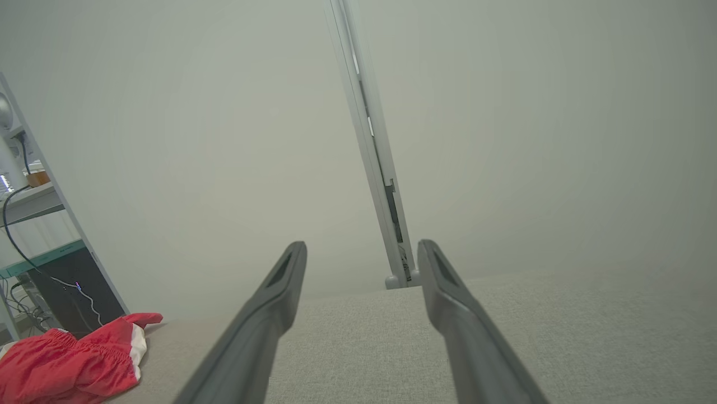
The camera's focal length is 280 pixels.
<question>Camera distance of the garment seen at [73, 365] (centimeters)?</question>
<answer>34.3 centimeters.</answer>
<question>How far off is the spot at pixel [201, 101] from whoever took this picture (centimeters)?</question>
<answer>69.2 centimeters.</answer>
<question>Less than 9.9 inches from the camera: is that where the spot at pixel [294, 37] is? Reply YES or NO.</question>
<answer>NO.</answer>
